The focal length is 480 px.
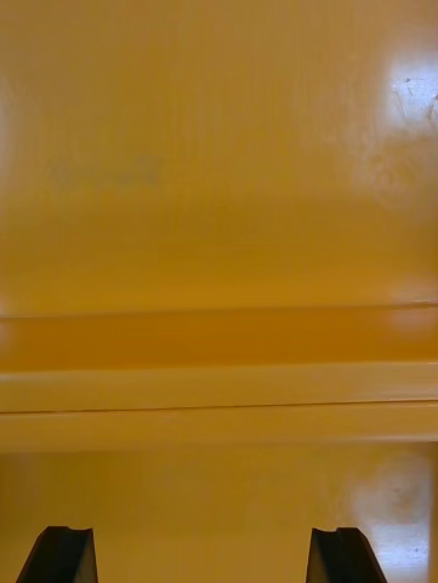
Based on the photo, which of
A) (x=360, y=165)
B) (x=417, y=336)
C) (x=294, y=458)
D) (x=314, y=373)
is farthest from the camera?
(x=294, y=458)

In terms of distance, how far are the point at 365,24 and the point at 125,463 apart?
229mm

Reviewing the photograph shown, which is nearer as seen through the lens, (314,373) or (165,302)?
(314,373)

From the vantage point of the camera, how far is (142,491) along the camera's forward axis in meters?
0.242

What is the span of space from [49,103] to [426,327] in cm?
18.6

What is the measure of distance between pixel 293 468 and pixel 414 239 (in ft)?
0.414

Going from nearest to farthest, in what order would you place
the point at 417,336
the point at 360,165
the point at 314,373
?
the point at 314,373 → the point at 417,336 → the point at 360,165

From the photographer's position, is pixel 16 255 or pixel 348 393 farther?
pixel 16 255

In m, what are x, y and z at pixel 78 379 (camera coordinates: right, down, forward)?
(-0.049, 0.031, 0.163)

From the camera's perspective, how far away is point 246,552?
0.818 feet

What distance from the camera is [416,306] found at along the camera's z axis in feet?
0.737

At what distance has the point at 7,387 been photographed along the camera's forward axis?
0.163 metres

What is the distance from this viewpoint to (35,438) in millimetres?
167

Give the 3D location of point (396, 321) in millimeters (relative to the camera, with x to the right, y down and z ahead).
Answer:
(76, 13, 207)

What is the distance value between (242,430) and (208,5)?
0.170 metres

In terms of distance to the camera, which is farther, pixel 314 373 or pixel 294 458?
pixel 294 458

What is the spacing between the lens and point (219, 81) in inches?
8.08

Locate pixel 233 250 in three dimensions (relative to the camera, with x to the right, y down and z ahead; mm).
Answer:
(7, -18, 219)

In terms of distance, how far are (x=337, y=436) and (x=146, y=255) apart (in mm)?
113

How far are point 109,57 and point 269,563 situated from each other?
26.0 centimetres

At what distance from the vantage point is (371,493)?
0.244m

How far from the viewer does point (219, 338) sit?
0.191m

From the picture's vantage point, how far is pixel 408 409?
168 mm
